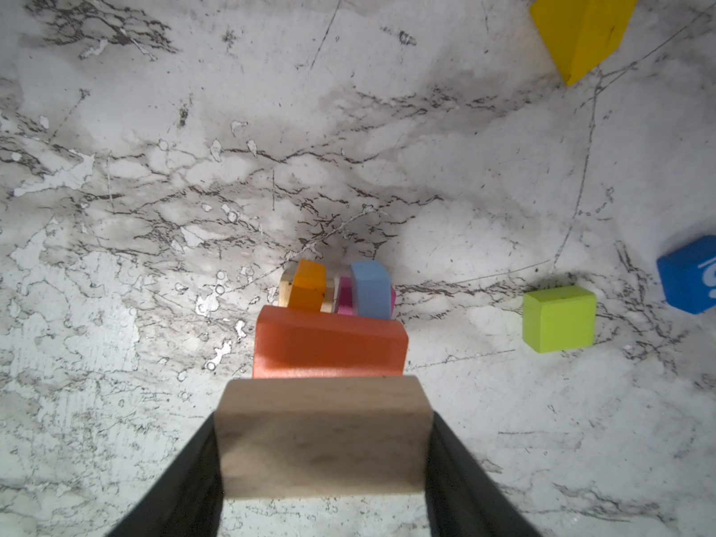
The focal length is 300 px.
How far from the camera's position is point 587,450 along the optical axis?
22.4 cm

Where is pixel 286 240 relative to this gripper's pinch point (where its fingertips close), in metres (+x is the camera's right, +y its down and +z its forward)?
(-0.029, -0.062, 0.068)

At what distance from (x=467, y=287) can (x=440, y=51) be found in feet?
0.38

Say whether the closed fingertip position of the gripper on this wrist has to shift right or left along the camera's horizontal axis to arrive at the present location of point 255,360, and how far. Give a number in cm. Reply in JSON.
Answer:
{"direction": "left", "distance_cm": 2.9}

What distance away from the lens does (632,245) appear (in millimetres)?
188

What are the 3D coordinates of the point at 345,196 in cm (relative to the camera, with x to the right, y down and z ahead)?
(-0.8, -3.6, 16.1)

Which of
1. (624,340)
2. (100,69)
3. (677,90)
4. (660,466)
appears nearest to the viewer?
(100,69)

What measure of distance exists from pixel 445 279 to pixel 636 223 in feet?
0.35

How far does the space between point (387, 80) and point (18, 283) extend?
0.23 metres

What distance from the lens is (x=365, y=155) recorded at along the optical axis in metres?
0.16

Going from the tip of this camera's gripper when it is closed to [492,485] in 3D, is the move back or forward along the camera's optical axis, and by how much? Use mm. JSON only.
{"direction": "back", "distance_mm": 26}

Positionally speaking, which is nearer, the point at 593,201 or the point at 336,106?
the point at 336,106

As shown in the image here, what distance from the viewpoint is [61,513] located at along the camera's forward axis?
19.3cm

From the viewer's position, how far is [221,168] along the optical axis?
0.15 meters

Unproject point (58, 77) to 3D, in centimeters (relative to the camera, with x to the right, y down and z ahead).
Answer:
(-14.7, -8.8, 12.9)

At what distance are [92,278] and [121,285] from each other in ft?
0.05

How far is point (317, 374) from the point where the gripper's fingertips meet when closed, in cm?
2.6

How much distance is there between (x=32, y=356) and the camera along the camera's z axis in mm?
162

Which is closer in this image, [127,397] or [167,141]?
[167,141]

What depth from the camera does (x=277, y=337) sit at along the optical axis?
0.374ft

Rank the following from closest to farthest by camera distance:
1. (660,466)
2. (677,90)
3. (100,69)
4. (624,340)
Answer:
(100,69), (677,90), (624,340), (660,466)

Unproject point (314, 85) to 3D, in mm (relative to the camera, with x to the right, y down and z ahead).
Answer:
(-22, -85, 145)

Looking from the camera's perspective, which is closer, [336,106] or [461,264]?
[336,106]

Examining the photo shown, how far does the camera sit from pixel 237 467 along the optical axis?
0.08 metres

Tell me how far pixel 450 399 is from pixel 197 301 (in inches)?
6.56

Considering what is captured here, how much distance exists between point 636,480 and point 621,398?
6.7cm

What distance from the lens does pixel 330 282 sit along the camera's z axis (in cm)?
16.8
